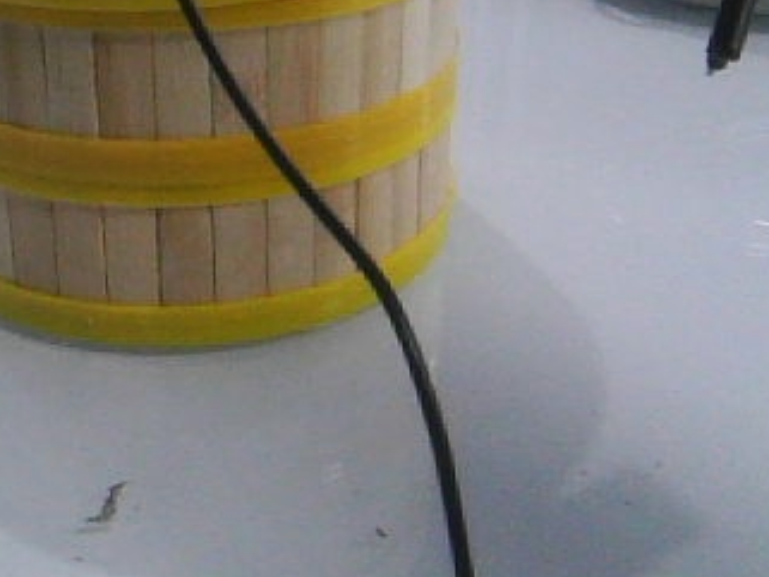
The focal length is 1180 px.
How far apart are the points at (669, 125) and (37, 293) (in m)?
0.33
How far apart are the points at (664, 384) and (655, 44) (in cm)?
33.8
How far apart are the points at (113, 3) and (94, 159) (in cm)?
5.4
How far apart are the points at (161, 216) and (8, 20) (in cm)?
7.9
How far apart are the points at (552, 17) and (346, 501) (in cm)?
45.2
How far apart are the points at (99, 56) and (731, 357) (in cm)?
23.6
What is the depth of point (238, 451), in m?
0.36
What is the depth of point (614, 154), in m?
0.55
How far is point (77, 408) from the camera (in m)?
0.38
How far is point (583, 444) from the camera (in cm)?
36.0
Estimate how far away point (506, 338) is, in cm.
41.3
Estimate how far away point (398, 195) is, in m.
0.42
